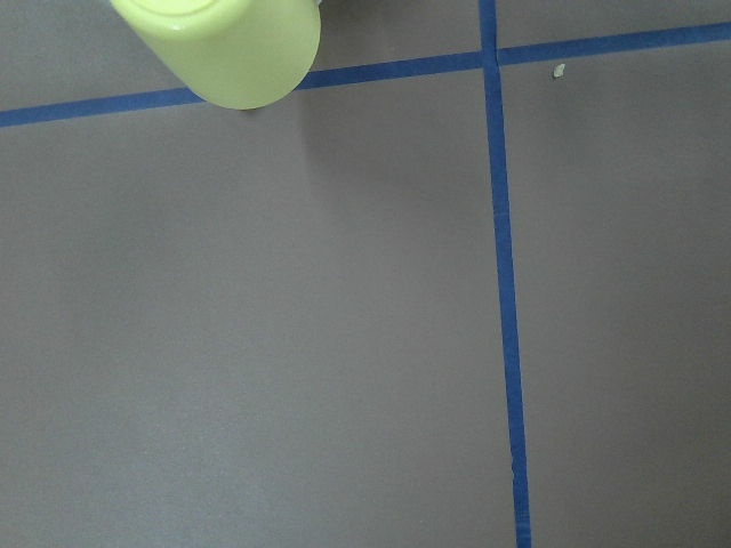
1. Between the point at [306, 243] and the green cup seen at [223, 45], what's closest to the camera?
The green cup seen at [223, 45]
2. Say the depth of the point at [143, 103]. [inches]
13.0 in
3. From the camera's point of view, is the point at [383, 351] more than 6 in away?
Yep
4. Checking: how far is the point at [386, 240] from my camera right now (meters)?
0.334 m
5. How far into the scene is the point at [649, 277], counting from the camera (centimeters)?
32.7 cm
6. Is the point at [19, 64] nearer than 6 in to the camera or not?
Nope
